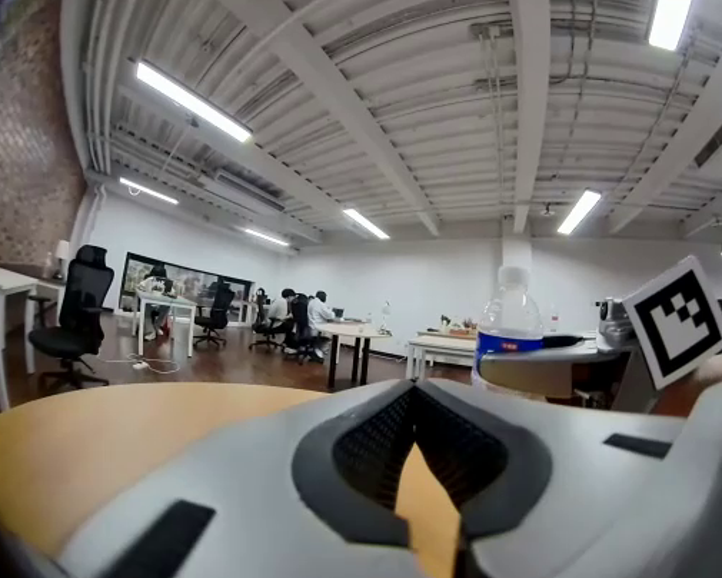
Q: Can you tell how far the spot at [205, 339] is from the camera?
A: 3.08 meters
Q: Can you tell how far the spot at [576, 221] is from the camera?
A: 1.78 meters
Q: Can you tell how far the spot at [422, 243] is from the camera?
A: 3.85 meters
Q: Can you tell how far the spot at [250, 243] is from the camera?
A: 4.66 meters
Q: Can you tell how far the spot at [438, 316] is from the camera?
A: 3.55 meters
